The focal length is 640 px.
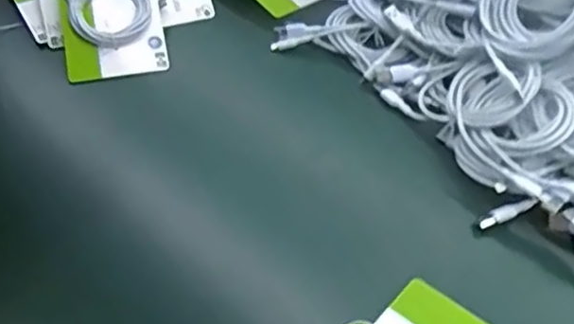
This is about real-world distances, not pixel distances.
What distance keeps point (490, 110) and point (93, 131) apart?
40.1 cm

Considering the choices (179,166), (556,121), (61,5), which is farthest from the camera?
(179,166)

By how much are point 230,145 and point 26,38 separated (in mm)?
252

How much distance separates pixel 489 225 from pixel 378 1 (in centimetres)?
25.2

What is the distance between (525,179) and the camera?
0.508m

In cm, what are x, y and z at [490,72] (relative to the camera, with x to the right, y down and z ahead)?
(16.9, -7.6, 56.8)

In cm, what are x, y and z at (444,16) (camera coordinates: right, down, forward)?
(14.2, -13.4, 61.0)

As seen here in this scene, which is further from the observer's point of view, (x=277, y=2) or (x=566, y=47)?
(x=277, y=2)

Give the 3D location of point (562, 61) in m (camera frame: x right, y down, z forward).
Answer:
(0.220, -0.082, 0.552)

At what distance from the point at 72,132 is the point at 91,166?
0.050 metres

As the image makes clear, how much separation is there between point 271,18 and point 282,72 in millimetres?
58

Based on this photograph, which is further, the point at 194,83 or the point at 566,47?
the point at 194,83

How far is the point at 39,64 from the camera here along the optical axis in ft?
2.109

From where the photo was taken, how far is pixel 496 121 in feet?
1.735

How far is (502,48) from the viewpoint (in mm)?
544

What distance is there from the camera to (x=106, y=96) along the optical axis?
0.656m

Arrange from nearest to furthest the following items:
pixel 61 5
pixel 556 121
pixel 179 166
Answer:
pixel 556 121
pixel 61 5
pixel 179 166

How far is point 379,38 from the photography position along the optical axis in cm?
62.3

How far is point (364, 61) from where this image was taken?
2.058 ft

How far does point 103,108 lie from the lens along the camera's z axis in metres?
0.664

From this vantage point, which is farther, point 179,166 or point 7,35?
point 179,166

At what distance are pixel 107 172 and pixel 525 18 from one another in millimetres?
454

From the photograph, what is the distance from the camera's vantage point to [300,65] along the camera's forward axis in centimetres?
65.1
